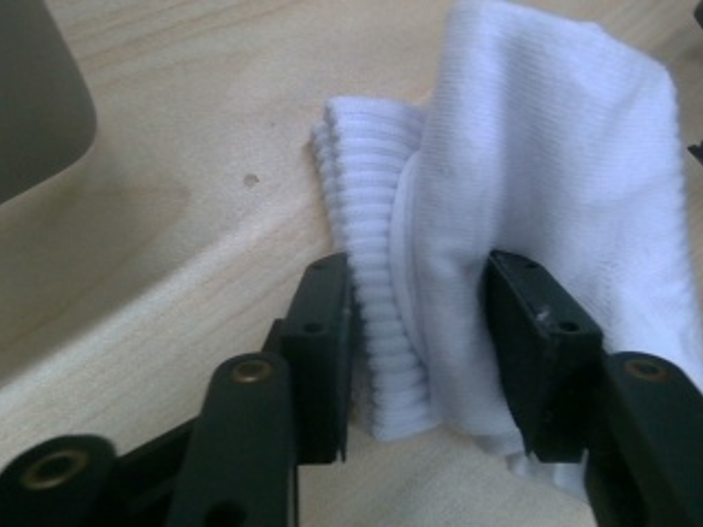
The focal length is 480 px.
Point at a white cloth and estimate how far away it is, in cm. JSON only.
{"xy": [532, 170], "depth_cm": 8.7}
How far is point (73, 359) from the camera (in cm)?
9.6
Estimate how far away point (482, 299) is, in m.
0.091
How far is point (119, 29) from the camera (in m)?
0.106
